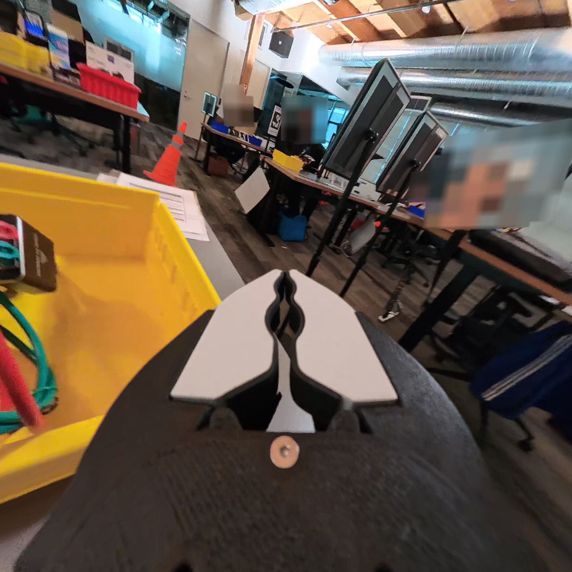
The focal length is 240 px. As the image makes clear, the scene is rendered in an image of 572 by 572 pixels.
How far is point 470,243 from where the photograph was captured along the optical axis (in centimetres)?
107.4

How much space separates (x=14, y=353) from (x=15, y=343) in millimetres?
12

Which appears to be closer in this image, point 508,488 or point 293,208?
point 508,488

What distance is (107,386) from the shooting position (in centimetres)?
20.5

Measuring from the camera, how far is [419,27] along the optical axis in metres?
4.212

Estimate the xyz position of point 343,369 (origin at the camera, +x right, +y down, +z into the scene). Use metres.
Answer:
(0.017, 0.026, 0.073)

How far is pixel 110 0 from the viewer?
4.796 m

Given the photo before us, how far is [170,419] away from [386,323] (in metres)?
2.170

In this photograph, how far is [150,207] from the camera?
1.102 feet

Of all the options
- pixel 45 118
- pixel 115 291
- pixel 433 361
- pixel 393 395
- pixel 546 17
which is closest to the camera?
pixel 393 395

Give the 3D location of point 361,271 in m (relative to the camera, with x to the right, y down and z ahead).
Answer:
(0.892, -0.175, 2.845)

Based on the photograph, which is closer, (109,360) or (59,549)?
(59,549)

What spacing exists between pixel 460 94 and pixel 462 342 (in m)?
5.056

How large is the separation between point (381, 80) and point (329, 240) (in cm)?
249.5

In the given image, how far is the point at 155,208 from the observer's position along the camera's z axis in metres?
0.333

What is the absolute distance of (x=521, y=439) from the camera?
4.772 ft

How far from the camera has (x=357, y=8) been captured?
174.27 inches

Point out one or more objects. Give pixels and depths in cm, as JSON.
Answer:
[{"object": "light switch", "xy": [34, 256], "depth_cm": 19.4}]
